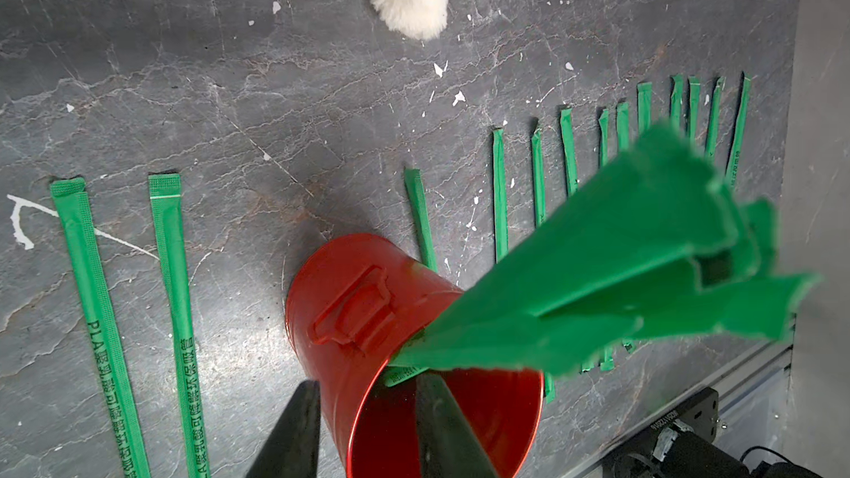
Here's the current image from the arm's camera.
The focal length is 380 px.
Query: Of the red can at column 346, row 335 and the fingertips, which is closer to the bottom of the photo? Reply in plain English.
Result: The fingertips are nearer the bottom of the photo than the red can at column 346, row 335.
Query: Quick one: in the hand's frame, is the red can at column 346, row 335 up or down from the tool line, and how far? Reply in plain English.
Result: The up/down move of the end effector in its own frame that lines it up with the red can at column 346, row 335 is 29 mm down.
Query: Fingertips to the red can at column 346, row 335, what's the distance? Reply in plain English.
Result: The separation between the fingertips and the red can at column 346, row 335 measures 58 mm.
